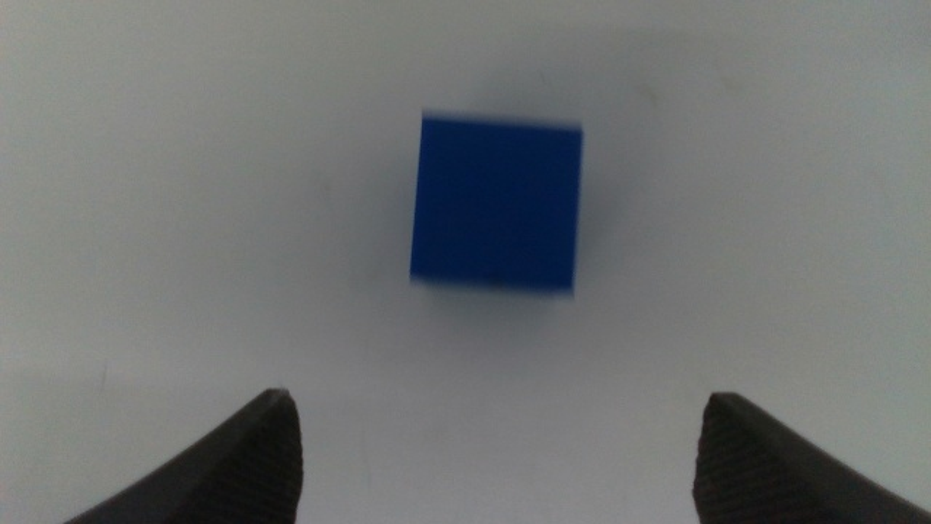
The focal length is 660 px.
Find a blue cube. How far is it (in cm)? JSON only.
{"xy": [496, 216], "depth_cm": 19.6}
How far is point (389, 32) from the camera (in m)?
0.26
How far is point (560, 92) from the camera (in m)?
0.25
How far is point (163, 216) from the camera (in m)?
0.25
